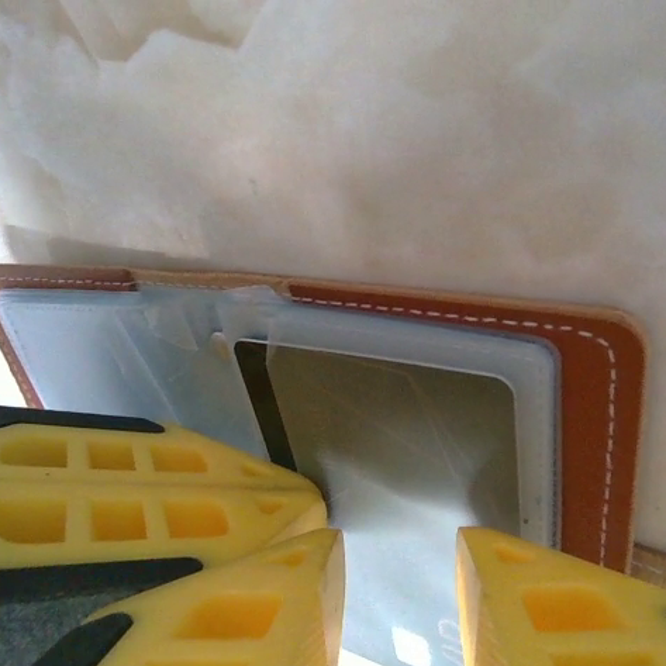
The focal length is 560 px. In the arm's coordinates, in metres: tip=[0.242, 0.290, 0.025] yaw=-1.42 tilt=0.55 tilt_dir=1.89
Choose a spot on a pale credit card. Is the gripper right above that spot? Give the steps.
Pale credit card: pixel (399, 424)
Spot straight below the gripper: (431, 512)
Error right in the image ≈ -0.006 m
Error up in the image ≈ 0.019 m
Image right, in the arm's axes = (cos(yaw), sin(yaw)) = (cos(-1.42), sin(-1.42)) = (0.150, -0.989)
Image up, in the arm's axes = (-sin(yaw), cos(yaw)) = (0.989, 0.150)
Move = error right × image right + error up × image up = -0.006 × (0.150, -0.989) + 0.019 × (0.989, 0.150) = (0.018, 0.009) m
New position = tip + move = (0.242, 0.290) + (0.018, 0.009) = (0.260, 0.299) m
Length of the move = √(0.018² + 0.009²) = 0.02012 m
Lined up (within 0.02 m)? 0.02012 ≥ 0.02, so no
